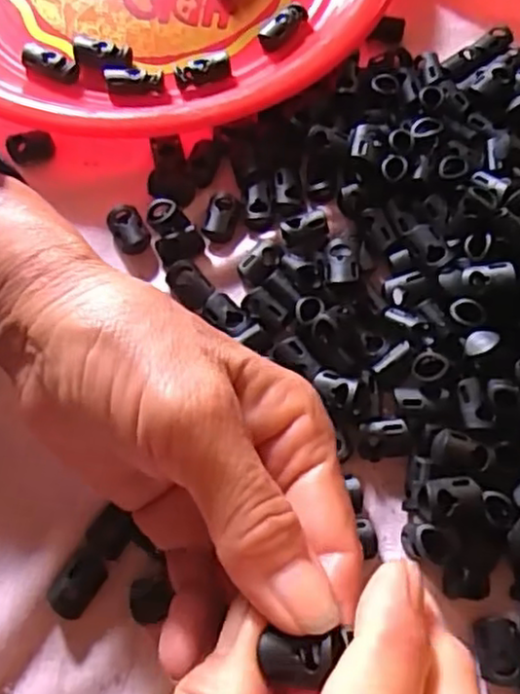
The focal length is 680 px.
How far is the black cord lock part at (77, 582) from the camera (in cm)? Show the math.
Opposite edges: (98, 555), (57, 616)
True span ≈ 2.5 cm
Span in pixels = √((98 − 57)² + (616 − 555)²) = 73 px
Distance from the camera = focal length × true span / span in pixels = 680 × 2.5 / 73 = 23.3 cm
